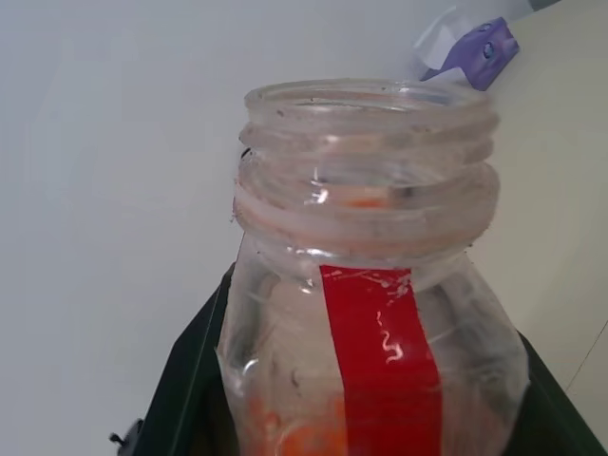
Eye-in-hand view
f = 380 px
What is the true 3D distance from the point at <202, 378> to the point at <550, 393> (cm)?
about 6.3 centimeters
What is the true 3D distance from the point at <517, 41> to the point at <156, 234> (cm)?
about 62.3 centimeters
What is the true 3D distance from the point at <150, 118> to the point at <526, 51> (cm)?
about 56.3 centimeters
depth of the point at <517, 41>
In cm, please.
about 59.1 centimeters
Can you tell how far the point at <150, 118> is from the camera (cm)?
about 49.9 centimeters
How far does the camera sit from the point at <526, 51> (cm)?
about 57.0 centimeters
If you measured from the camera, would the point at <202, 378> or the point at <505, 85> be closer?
the point at <202, 378>
